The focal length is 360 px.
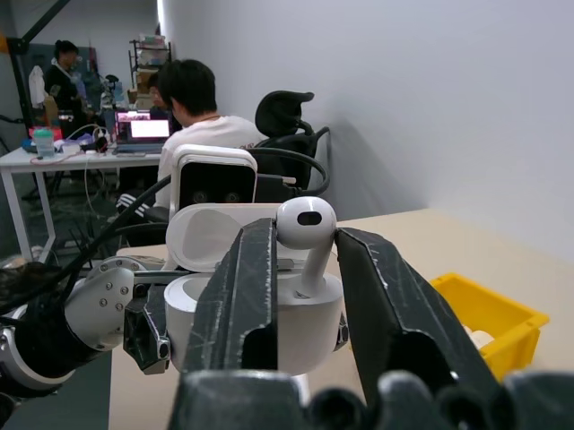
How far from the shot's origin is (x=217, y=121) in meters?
1.15

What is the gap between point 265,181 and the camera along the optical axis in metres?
0.22

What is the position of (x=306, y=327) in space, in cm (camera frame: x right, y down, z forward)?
(0.7, 3.5, 11.0)

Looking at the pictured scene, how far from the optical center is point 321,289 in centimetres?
11.5

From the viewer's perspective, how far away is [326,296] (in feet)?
0.37

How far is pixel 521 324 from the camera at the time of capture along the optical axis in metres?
0.36

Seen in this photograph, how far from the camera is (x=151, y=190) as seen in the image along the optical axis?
0.808ft

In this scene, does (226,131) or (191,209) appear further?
(226,131)

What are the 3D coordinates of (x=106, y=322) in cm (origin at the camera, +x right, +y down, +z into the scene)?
(-12.7, 7.8, 25.2)

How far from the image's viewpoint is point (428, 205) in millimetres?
907

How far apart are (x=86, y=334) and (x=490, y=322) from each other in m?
0.42

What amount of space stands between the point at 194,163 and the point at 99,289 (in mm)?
133

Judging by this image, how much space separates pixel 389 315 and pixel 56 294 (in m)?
0.27

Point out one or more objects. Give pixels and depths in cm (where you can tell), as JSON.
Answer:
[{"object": "open case", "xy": [193, 309]}, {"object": "yellow bin", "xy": [490, 313], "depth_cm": 40.9}]

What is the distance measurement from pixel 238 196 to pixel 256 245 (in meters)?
0.13

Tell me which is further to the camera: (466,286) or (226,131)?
(226,131)

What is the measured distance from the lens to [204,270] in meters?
0.15

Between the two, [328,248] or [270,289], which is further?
[328,248]
